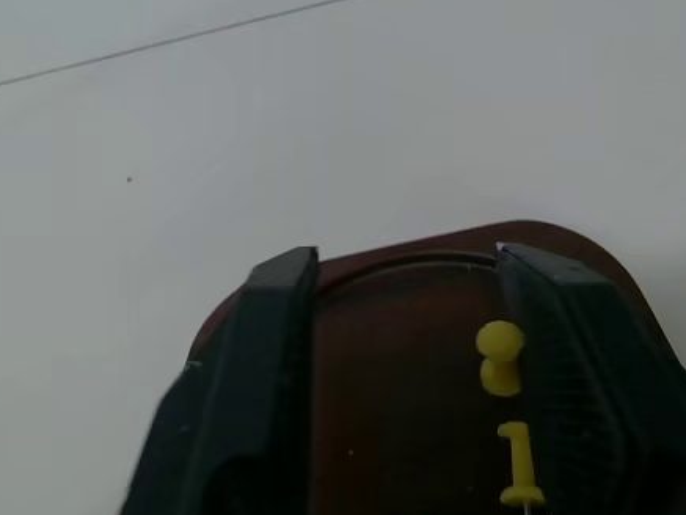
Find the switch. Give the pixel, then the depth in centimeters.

not in frame

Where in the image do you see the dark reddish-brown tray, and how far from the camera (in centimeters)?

[399, 283], 12.5 cm

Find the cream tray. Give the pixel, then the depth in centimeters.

cream tray not visible

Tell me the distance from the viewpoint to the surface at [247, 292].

about 7.7 cm

